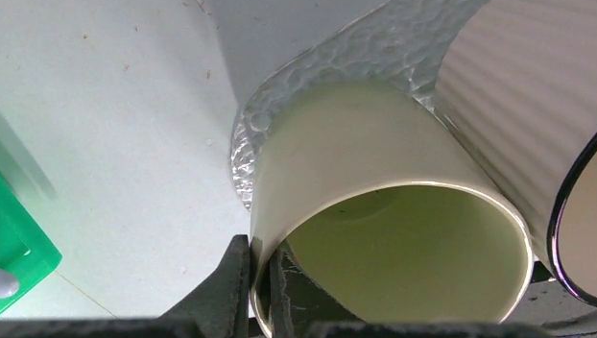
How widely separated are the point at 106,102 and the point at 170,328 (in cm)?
17.5

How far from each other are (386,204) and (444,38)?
7.6 cm

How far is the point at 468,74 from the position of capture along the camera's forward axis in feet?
0.533

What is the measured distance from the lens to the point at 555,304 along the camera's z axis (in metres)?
0.279

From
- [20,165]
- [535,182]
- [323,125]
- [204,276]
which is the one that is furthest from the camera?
[204,276]

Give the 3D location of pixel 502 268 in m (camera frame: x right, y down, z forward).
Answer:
(0.066, 0.032, 0.137)

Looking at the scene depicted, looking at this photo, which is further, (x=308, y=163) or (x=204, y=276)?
(x=204, y=276)

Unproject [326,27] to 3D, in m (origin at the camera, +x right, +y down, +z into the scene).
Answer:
(0.011, -0.059, 0.177)

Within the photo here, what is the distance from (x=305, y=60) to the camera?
0.183 meters

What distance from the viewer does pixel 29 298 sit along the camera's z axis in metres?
0.238

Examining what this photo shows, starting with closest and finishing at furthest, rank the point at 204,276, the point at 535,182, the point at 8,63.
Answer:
the point at 535,182, the point at 8,63, the point at 204,276

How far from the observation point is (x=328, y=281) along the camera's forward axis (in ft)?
0.540

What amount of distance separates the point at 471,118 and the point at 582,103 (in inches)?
1.89

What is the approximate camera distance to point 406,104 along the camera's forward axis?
0.165 meters

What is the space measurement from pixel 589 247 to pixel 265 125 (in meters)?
0.131

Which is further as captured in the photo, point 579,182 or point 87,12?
point 87,12

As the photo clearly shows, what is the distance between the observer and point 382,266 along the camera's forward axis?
17.1 cm

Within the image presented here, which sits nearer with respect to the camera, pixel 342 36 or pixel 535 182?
pixel 535 182

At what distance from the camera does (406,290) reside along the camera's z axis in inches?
6.27

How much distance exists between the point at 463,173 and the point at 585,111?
3.1 centimetres

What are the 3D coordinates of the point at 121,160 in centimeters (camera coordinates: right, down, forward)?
(-8.8, -0.4, 19.9)

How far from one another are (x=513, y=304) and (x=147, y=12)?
171 millimetres

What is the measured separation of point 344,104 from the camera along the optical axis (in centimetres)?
16.1
